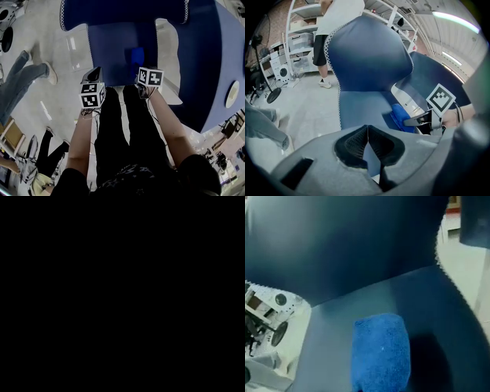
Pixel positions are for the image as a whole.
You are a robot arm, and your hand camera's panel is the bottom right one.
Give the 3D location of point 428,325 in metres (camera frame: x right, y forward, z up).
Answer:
(0.090, 0.155, -0.042)

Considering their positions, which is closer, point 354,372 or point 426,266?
point 354,372

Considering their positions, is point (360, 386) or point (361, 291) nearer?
point (360, 386)

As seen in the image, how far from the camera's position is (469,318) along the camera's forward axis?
0.134 meters

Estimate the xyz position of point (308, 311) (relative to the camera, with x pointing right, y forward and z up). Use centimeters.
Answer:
(-71.9, 138.3, -18.6)

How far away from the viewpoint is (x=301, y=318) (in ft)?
4.531

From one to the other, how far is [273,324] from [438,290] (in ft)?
8.220

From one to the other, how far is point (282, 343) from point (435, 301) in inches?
68.03

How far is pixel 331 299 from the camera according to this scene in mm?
334

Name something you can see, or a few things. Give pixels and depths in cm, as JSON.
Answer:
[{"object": "cloth", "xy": [379, 360], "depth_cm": 8.5}, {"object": "seat", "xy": [330, 336], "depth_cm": 23.6}]

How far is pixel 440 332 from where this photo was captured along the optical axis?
0.454ft

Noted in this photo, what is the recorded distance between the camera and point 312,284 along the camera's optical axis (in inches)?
11.88

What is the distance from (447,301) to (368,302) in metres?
0.153

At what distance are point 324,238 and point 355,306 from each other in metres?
0.152

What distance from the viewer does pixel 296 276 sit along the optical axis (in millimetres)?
284

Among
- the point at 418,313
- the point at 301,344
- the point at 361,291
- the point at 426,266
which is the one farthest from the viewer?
the point at 301,344

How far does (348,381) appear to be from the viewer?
0.146 m

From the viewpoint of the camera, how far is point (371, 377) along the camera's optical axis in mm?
78
